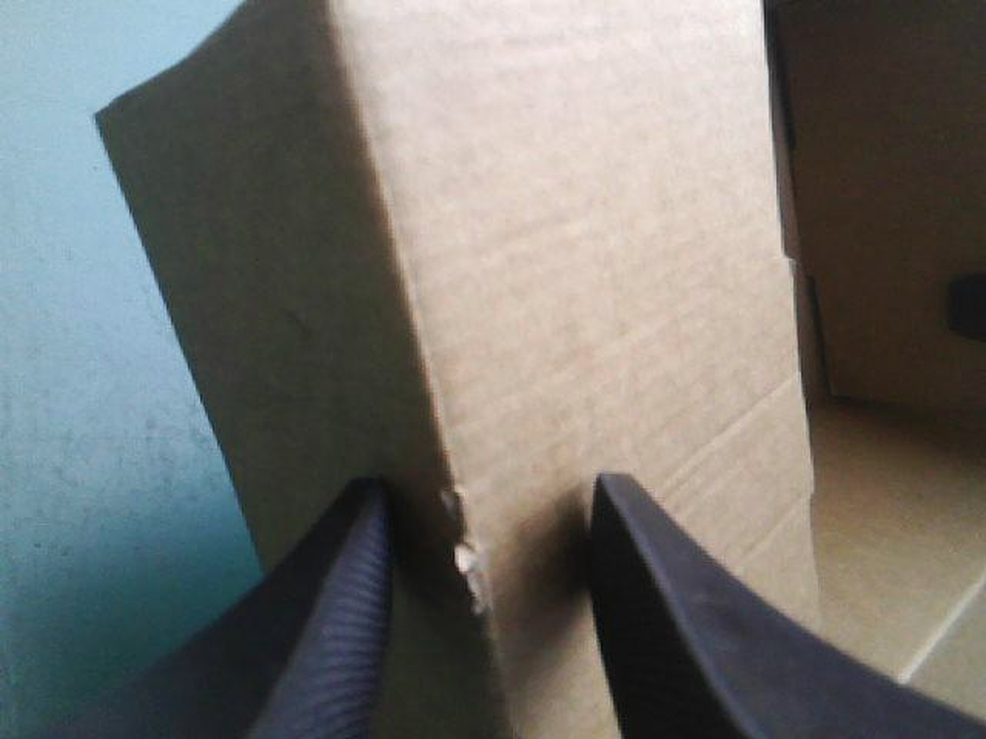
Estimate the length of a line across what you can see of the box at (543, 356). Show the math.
True size: about 13.6 cm
Endpoints: (200, 393), (793, 330)
Size in pixels = sqrt((793 - 200)^2 + (393 - 330)^2) = 596 px
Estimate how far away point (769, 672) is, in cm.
6.7
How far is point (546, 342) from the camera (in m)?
0.118
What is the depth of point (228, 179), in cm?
12.3
